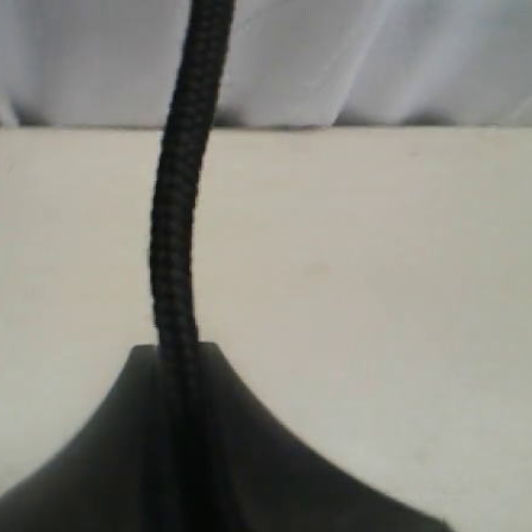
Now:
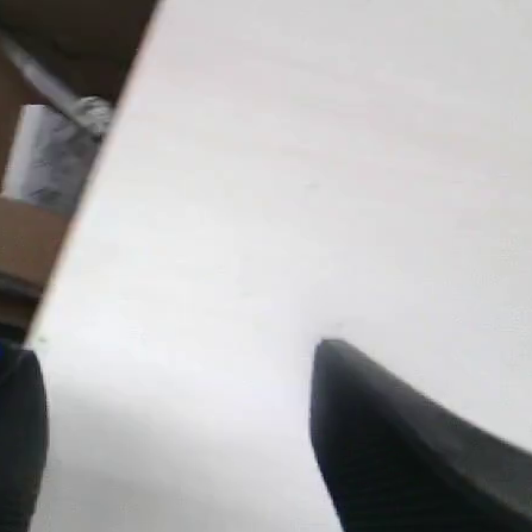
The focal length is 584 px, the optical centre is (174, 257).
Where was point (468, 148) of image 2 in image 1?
[228, 278]
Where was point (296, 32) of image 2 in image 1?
[82, 231]
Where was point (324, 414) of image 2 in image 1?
on the gripper
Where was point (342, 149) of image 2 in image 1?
[134, 310]
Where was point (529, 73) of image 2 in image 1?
[262, 205]
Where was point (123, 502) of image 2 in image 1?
out of view
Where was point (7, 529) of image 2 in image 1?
on the gripper
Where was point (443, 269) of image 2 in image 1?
hidden
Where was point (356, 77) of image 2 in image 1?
[133, 251]
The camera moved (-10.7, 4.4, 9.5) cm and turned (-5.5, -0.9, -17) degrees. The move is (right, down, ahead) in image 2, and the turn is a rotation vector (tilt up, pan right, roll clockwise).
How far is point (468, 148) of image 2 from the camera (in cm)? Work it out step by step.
Same point in image 1: (228, 278)
Lens distortion: small
Without the rotation = (228, 278) rotated by (5.5, 0.9, 17) degrees = (237, 239)
Parallax in x = 237 - 468 = -231 px
Pixels from centre = 237 - 174 = 63 px
Depth = (focal length * move right - pixels from centre * move ahead) / parallax = (584 * (-10.7) - 63 * 9.5) / (-231) = (-6248.8 - 598.5) / (-231) = -6847.3 / (-231) = 29.6 cm
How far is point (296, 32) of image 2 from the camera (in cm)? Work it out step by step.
Same point in image 1: (82, 231)
Lens distortion: small
Without the rotation = (82, 231) rotated by (5.5, 0.9, 17) degrees = (110, 151)
Parallax in x = 110 - 296 = -186 px
Pixels from centre = 110 - 174 = -64 px
Depth = (focal length * move right - pixels from centre * move ahead) / parallax = (584 * (-10.7) - (-64) * 9.5) / (-186) = (-6248.8 - (-608)) / (-186) = -5640.8 / (-186) = 30.3 cm
